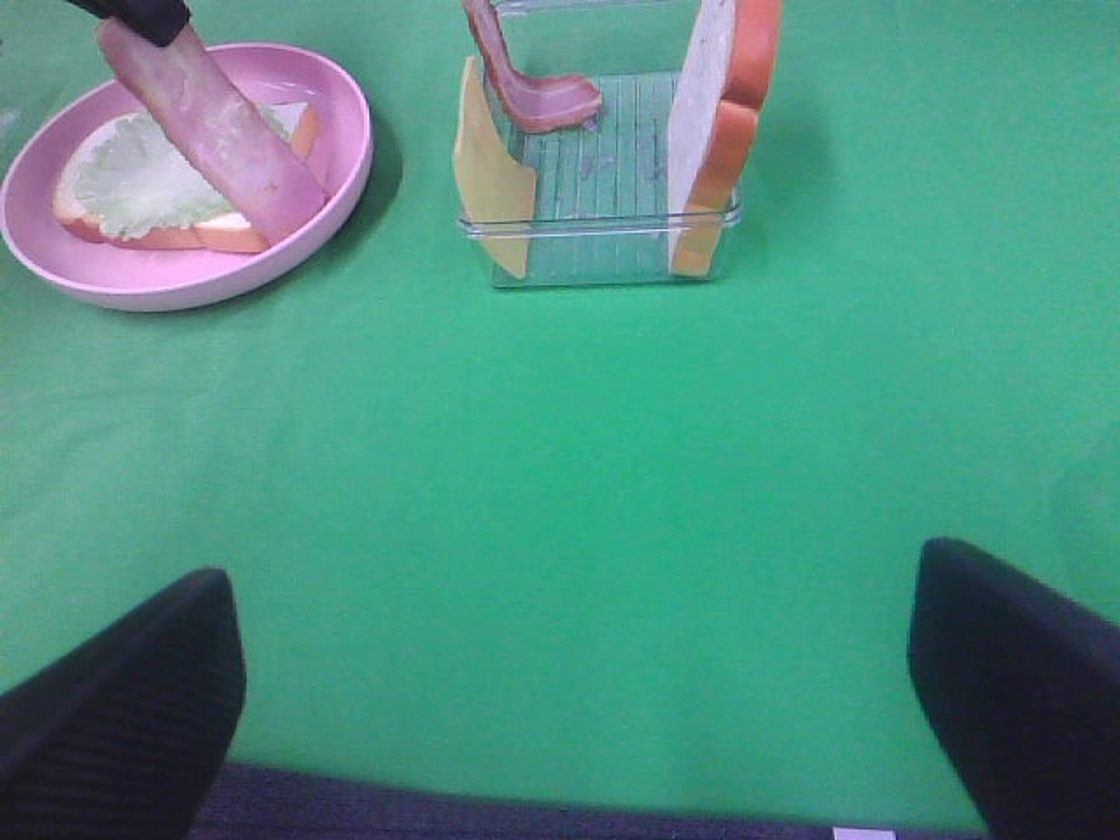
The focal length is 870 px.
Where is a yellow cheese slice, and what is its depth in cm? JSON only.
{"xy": [496, 184], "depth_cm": 43.4}
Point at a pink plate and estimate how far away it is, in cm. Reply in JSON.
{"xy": [118, 279], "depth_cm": 46.4}
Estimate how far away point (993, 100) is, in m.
0.483
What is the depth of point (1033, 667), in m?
0.093
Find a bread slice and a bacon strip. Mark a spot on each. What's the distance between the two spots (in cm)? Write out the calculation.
Bread slice: pixel (732, 44), depth ≈ 33.5 cm
Bacon strip: pixel (203, 114), depth ≈ 41.3 cm
Difference in the image plane ≈ 23.2 cm
Depth difference = 41.3 − 33.5 = 7.8 cm
Straight-line distance = √(difference in the image plane² + depth difference²) = √(23.2² + 7.8²) = 24.5 cm
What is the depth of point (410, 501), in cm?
37.9
